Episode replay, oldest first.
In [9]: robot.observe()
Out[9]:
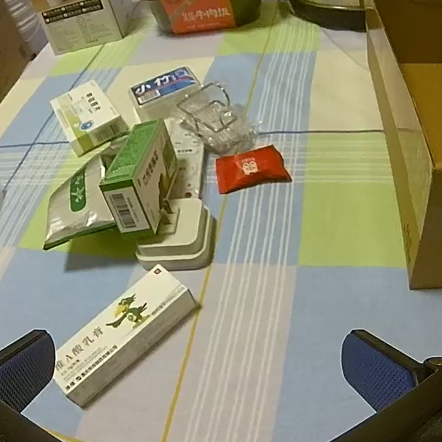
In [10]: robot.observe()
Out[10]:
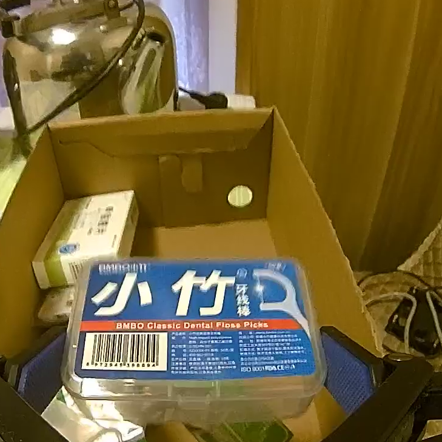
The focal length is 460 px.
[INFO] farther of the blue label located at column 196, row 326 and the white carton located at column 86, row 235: white carton
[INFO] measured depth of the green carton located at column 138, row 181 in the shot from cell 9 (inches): 13.8
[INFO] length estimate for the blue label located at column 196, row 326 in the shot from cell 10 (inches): 2.5
